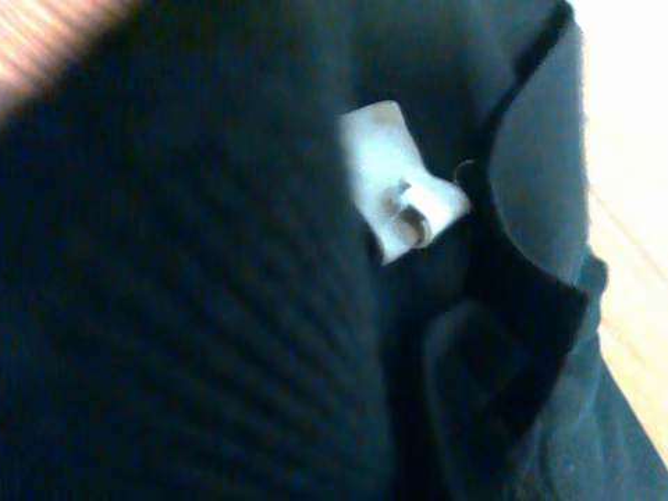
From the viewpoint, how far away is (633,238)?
1.088 ft

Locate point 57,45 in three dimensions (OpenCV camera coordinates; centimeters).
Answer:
(-13.3, -9.9, 22.4)

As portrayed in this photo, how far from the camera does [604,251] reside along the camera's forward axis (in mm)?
319

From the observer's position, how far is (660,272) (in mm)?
331

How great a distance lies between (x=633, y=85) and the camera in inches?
14.29

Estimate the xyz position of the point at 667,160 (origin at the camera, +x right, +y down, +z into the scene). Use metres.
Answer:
(0.280, -0.076, 0.361)

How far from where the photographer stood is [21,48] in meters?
0.221

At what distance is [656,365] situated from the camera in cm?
30.9

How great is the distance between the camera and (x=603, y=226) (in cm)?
32.4

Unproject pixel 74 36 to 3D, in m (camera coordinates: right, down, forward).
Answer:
(-0.126, -0.104, 0.225)

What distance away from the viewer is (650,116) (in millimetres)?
366

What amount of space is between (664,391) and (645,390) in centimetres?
1.9

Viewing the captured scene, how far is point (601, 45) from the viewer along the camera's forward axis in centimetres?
36.1
